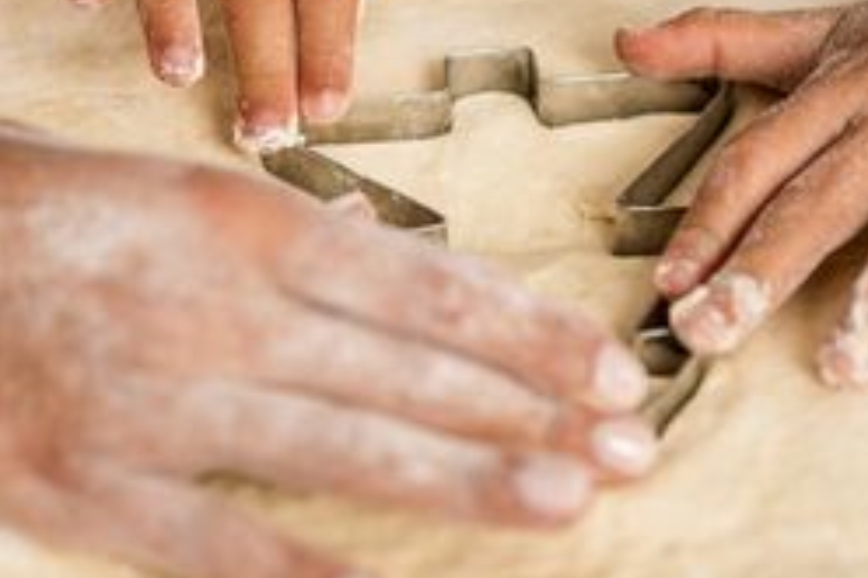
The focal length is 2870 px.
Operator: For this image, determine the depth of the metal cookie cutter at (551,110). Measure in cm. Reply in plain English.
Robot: The depth of the metal cookie cutter at (551,110) is 66.1 centimeters.
